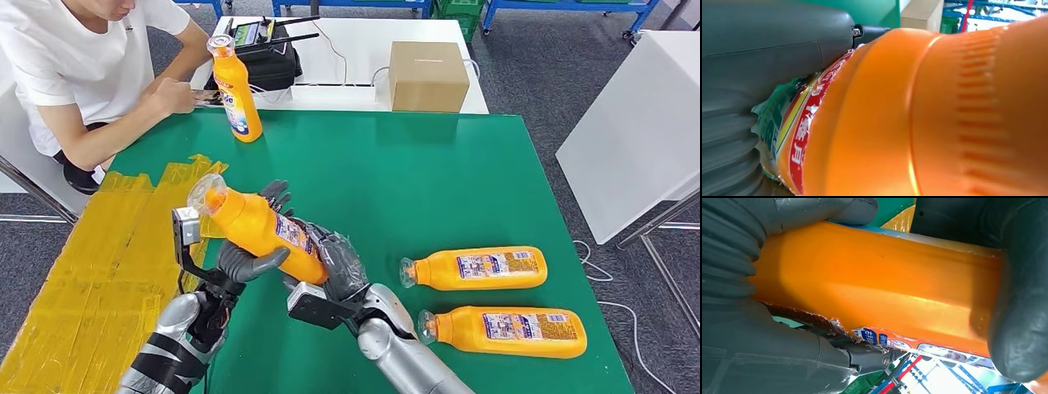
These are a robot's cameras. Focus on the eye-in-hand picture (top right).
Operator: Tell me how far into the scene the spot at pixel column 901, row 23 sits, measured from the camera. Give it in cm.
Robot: 67.9
